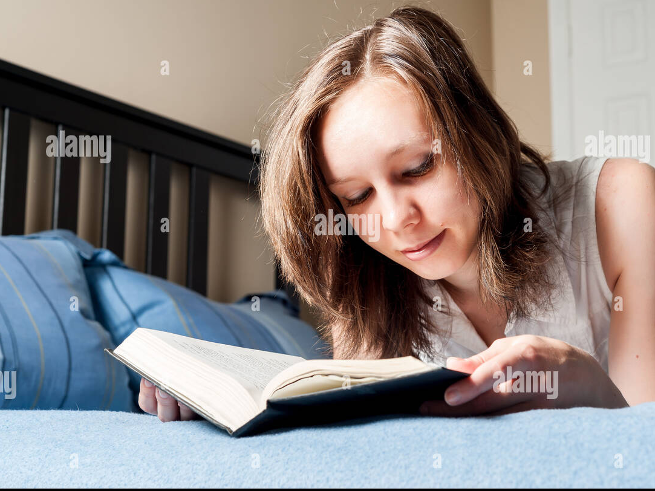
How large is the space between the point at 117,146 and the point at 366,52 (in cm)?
92

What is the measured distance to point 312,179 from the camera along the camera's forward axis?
922 mm

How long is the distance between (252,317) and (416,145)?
2.68 feet

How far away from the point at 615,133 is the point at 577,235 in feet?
6.11

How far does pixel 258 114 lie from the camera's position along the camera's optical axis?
210 cm

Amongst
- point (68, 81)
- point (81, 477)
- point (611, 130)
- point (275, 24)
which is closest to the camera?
point (81, 477)

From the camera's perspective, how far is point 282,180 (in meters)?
0.94

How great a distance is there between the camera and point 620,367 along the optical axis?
820 millimetres

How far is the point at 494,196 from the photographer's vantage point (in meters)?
0.88

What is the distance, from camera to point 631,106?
8.48 ft

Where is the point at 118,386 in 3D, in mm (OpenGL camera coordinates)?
(-357, -240, -1140)

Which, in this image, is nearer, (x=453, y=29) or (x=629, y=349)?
(x=629, y=349)

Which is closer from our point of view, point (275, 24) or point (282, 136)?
point (282, 136)

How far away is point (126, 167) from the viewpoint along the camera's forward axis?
1660 mm

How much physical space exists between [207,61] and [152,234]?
0.58 meters

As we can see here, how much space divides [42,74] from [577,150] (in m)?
2.04

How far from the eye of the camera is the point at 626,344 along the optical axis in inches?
32.3

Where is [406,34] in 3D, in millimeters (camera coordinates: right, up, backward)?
(110, 293, -923)

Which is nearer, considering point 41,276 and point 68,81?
point 41,276

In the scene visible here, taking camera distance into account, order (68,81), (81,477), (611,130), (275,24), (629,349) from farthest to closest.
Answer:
(611,130), (275,24), (68,81), (629,349), (81,477)

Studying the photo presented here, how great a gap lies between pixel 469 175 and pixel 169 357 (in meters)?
0.45

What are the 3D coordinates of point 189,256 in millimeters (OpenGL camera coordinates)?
(-374, -29, -1812)

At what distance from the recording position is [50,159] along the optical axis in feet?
5.09
